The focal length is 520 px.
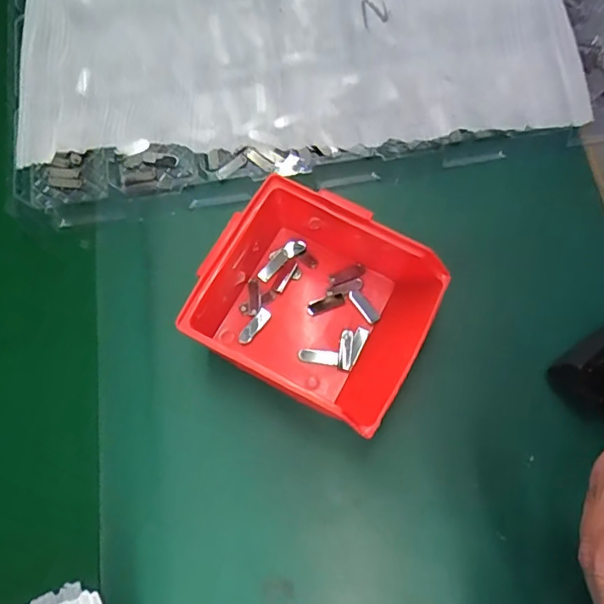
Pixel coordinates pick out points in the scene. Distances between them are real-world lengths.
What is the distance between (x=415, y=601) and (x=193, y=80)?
0.422m

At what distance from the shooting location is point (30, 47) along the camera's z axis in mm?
422

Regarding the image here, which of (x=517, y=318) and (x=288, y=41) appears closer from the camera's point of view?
(x=517, y=318)

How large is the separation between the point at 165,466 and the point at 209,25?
1.227ft

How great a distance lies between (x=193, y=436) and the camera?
1.168 ft

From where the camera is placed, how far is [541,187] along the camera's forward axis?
0.409m

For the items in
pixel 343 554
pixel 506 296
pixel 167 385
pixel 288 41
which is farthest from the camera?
pixel 288 41

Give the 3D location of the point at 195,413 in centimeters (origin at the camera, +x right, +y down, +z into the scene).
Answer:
(-7.4, 7.7, 36.0)

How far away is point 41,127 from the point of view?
41.0 centimetres

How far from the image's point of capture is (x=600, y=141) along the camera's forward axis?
1.300ft

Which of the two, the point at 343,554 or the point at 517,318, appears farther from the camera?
the point at 517,318

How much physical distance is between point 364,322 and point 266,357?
0.076m

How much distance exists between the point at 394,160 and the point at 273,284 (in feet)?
0.447

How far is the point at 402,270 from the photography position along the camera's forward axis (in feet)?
1.173

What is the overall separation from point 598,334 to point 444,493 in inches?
5.68

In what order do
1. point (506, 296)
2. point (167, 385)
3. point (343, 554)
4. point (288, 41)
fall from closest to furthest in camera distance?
point (343, 554)
point (167, 385)
point (506, 296)
point (288, 41)

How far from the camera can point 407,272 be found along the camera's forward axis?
1.158 ft

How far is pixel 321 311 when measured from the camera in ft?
1.244

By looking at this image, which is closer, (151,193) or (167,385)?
(167,385)

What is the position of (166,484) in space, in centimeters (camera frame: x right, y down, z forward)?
(-9.1, 12.2, 34.7)

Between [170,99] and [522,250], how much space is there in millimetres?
311

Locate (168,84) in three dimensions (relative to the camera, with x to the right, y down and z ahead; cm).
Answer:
(-10.9, -17.8, 42.5)

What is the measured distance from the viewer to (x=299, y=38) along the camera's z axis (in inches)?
18.66
